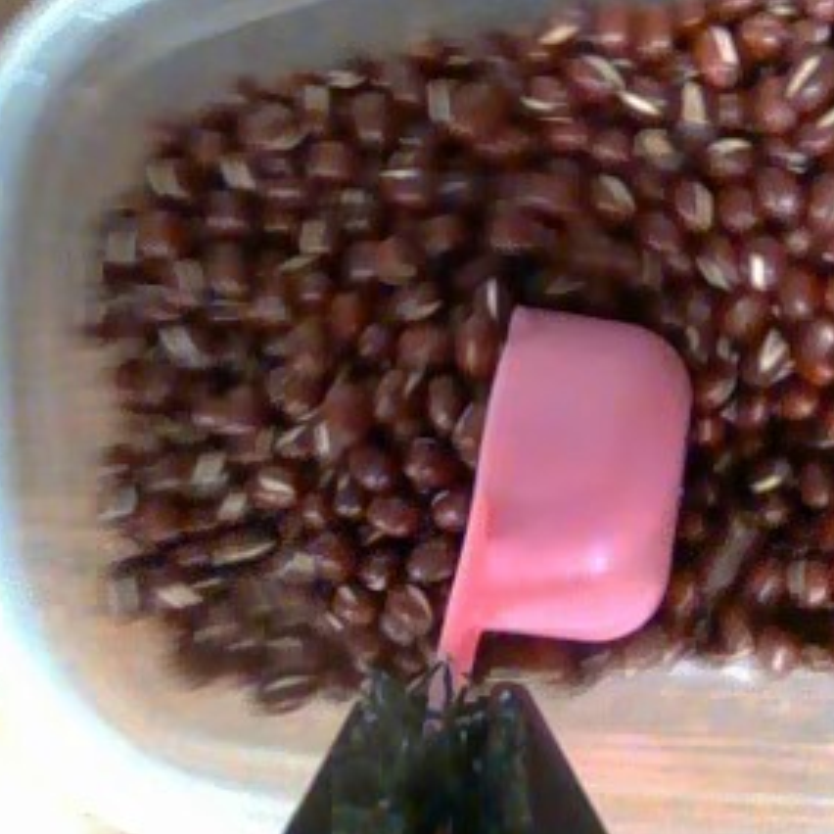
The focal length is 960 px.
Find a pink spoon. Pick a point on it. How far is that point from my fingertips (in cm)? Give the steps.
Where the fingertips would meet: pixel (462, 731), depth ≈ 9.5 cm
Pink spoon: pixel (568, 544), depth ≈ 11.2 cm
Forward = object depth − fingertip depth = 11.2 − 9.5 = 1.7 cm
Right of the fingertips ≈ 1.2 cm
Down from the fingertips ≈ -1.6 cm
Total distance = √(forward² + right² + down²) = √(1.7² + 1.2² + (-1.6)²) = 2.6 cm
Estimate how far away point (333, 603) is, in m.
0.14
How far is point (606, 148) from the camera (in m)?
0.13
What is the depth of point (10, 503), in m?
0.13
